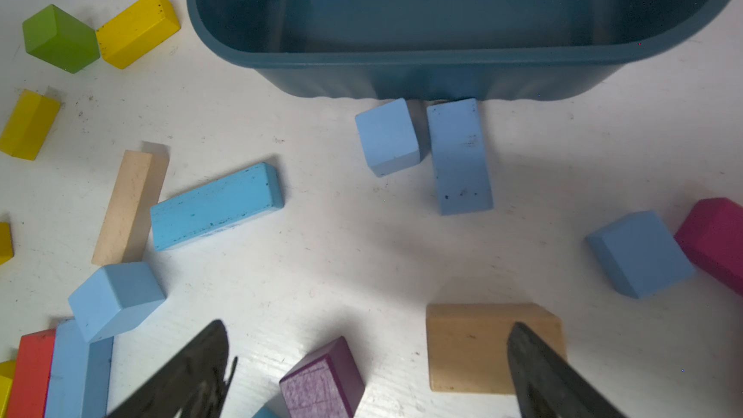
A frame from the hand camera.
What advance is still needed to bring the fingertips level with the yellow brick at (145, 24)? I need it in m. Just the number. 0.185
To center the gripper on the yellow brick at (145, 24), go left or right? left
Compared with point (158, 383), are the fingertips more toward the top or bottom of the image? top
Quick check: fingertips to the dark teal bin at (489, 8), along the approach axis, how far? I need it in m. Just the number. 0.152
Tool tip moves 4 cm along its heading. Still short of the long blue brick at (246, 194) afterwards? yes
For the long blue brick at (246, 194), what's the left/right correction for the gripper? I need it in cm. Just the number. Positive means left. 7.9
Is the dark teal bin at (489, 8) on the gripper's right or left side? right
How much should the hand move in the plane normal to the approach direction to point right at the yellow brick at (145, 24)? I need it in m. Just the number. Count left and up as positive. (0.175, 0.085)
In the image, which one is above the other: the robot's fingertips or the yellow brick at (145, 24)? the yellow brick at (145, 24)
